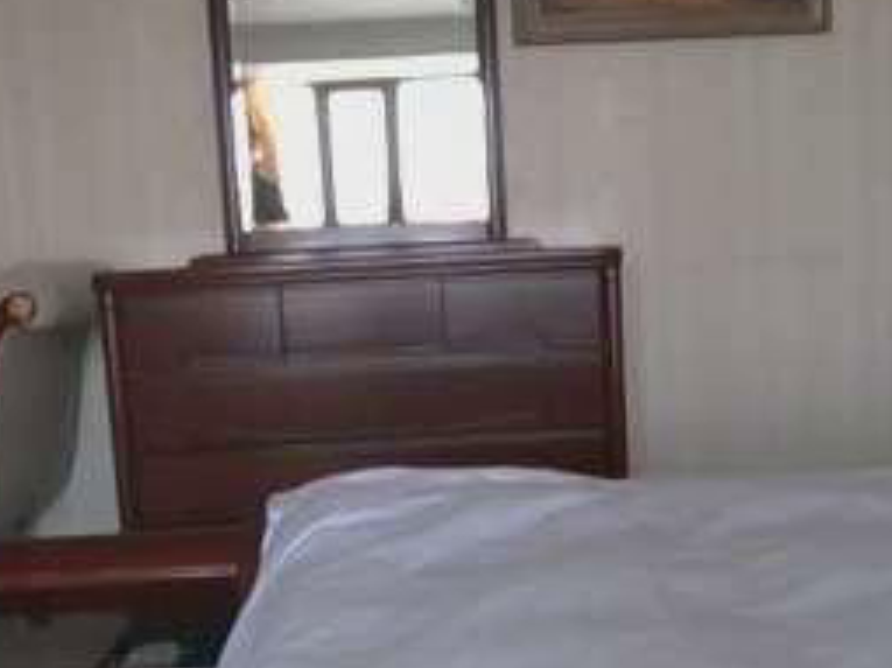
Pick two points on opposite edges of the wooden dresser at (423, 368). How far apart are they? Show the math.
Actual size ≈ 111.2 cm
Edges: (112, 403), (620, 347)
Apparent size = √((620 − 112)² + (403 − 347)²) = 511 px
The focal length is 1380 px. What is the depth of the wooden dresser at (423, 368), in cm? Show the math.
Distance from the camera = focal length × actual size ÷ apparent size = 1380 × 111.2 ÷ 511 = 300.3 cm
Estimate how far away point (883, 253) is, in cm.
350.7
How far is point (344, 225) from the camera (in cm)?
338.1
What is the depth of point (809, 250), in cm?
349.4
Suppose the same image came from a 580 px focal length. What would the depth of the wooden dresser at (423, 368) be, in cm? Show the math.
Distance from the camera = focal length × actual size ÷ apparent size = 580 × 111.2 ÷ 511 = 126.2 cm
